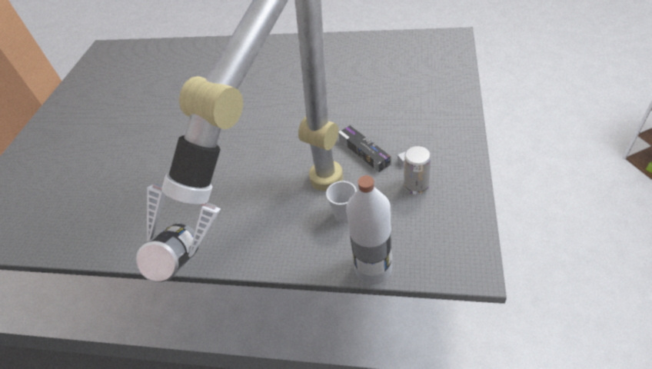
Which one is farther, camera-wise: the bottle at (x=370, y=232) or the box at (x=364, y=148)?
The box.
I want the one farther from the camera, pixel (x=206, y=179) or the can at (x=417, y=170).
The can at (x=417, y=170).
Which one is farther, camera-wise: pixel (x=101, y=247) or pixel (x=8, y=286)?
Pixel (x=8, y=286).
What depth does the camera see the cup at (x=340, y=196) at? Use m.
Around 1.20 m.
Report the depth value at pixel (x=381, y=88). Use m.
Around 1.55 m.
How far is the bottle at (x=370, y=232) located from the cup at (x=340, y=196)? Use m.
Around 0.29 m.
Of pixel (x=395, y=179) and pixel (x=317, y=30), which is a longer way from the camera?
Pixel (x=395, y=179).
